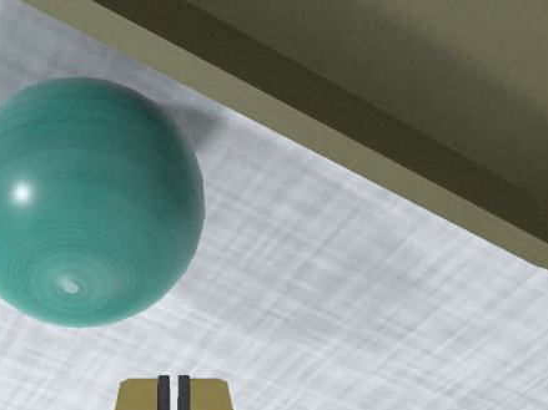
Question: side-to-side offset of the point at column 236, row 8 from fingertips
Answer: That's 15 mm to the right.

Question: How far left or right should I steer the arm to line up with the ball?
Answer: Around 19 mm to the left.

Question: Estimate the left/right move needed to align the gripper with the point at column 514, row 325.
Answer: 115 mm to the right, approximately.

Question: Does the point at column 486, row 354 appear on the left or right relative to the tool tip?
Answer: The point at column 486, row 354? right.

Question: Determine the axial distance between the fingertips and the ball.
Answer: 57 mm in the pointing direction.

